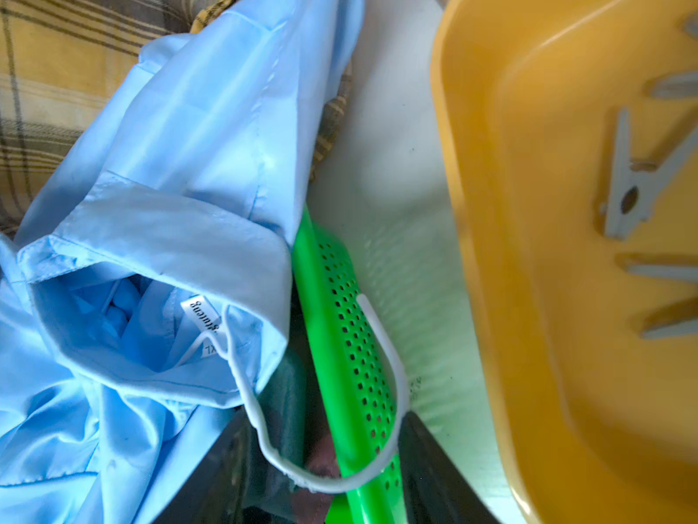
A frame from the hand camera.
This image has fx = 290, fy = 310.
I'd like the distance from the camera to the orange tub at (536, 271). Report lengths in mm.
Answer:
The depth is 154 mm.
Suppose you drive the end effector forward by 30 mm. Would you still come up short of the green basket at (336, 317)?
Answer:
yes
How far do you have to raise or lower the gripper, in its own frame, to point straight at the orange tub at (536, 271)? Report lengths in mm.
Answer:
Just 13 mm up.
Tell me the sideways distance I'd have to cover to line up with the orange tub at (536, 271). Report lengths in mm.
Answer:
I'd say 112 mm right.
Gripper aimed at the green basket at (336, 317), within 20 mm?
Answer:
yes
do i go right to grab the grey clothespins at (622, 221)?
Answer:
yes
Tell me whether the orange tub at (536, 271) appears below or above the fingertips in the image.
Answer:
In the image, the orange tub at (536, 271) is above the fingertips.
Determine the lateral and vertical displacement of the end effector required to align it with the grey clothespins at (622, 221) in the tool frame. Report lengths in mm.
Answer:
It's 132 mm right and 43 mm up in the gripper's frame.
